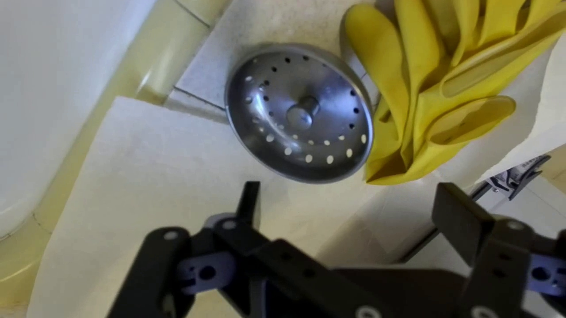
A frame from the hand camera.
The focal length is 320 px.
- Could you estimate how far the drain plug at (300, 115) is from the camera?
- 16.6 centimeters
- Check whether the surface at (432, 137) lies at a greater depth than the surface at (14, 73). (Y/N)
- Y
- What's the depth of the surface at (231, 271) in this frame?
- 11.6 centimeters
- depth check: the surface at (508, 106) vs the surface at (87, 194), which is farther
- the surface at (508, 106)
